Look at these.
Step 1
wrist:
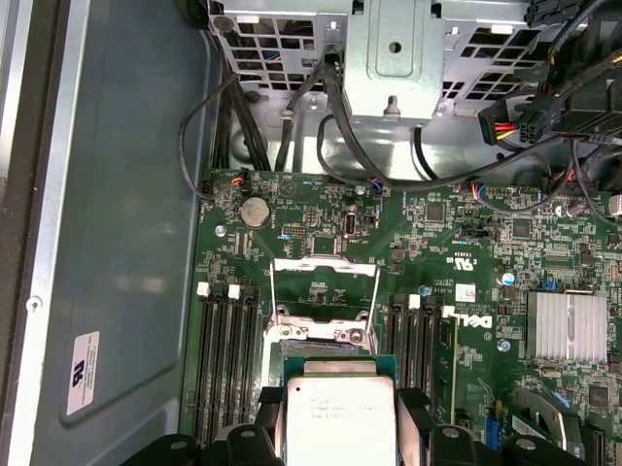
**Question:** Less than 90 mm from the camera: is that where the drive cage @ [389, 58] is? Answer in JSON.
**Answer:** {"answer": false}

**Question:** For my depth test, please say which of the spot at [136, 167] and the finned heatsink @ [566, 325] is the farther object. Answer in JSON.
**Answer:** {"answer": "finned heatsink @ [566, 325]"}

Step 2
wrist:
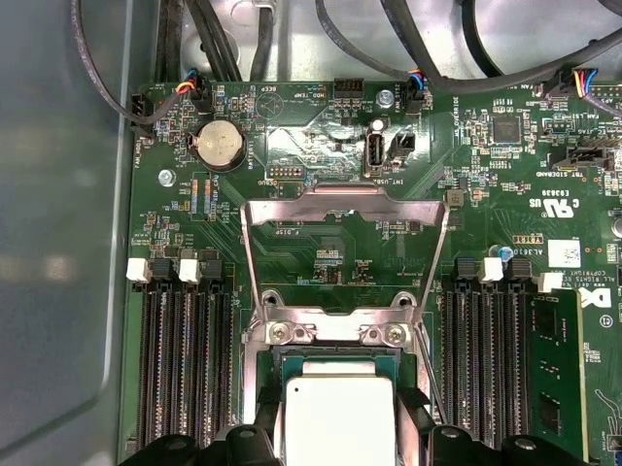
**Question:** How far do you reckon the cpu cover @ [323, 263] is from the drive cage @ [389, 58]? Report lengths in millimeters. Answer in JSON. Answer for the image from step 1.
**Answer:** {"answer_mm": 130}

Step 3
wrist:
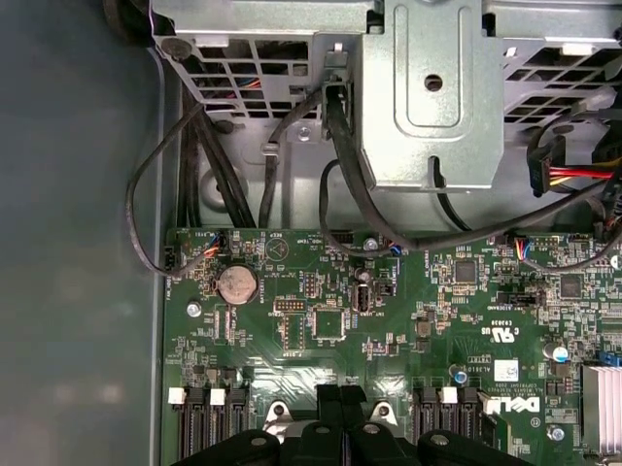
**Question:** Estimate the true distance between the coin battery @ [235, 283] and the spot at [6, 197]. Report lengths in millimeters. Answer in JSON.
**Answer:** {"answer_mm": 113}

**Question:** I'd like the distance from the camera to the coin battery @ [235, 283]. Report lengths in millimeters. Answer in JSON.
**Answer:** {"answer_mm": 201}

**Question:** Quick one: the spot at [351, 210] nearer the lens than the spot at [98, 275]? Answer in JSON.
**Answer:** {"answer": false}

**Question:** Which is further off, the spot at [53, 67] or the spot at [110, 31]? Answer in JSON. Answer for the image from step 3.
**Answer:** {"answer": "spot at [110, 31]"}

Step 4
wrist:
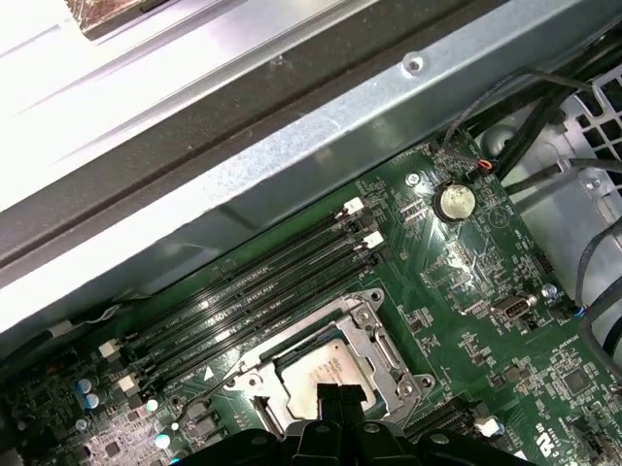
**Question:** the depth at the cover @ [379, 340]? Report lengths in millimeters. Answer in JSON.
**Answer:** {"answer_mm": 209}

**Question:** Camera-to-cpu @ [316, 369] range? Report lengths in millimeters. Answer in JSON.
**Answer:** {"answer_mm": 206}

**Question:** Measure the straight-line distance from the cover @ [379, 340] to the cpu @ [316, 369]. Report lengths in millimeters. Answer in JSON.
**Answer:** {"answer_mm": 38}

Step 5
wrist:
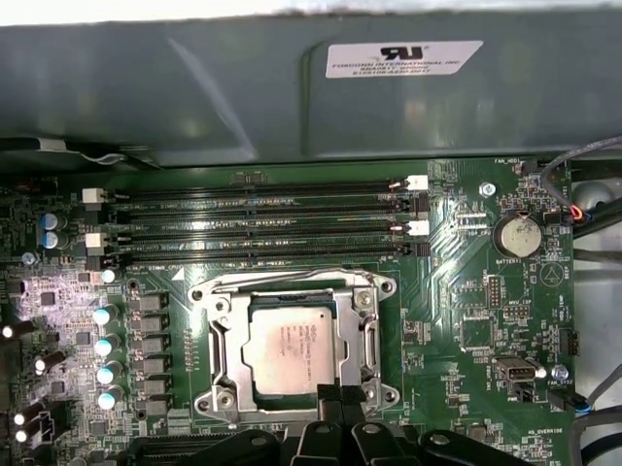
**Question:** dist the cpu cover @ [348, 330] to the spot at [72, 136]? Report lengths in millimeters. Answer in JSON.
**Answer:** {"answer_mm": 142}

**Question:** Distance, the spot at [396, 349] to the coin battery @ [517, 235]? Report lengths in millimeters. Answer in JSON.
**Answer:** {"answer_mm": 82}

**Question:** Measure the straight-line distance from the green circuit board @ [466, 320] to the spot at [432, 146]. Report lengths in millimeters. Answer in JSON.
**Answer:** {"answer_mm": 90}

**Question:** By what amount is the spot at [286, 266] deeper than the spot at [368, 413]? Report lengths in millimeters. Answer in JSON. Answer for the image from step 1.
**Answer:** {"answer_mm": 113}

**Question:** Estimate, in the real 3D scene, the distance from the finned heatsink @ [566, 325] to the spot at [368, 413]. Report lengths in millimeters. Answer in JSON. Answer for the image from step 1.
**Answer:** {"answer_mm": 169}

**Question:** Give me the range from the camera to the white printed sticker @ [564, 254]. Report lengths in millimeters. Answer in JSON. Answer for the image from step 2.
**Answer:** {"answer_mm": 159}

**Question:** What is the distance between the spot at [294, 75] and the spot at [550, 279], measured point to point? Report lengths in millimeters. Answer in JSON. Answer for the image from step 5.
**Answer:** {"answer_mm": 175}

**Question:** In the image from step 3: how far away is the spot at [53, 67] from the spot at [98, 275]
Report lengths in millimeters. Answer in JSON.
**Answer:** {"answer_mm": 74}

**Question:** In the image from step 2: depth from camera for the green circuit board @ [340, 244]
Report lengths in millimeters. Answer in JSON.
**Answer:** {"answer_mm": 163}

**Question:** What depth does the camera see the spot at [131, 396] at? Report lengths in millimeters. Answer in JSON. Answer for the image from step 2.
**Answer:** {"answer_mm": 159}

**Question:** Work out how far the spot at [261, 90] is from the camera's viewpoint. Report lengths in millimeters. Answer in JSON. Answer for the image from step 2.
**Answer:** {"answer_mm": 170}

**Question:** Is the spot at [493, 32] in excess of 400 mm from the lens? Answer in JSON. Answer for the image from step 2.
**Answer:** {"answer": false}

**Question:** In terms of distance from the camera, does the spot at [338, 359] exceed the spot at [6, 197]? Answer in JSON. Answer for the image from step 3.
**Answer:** {"answer": true}

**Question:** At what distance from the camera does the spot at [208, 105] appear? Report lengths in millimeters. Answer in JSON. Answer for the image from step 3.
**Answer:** {"answer_mm": 203}

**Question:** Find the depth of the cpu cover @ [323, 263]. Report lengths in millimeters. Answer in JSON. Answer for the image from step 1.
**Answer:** {"answer_mm": 258}

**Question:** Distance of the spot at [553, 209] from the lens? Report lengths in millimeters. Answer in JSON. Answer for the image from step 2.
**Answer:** {"answer_mm": 161}

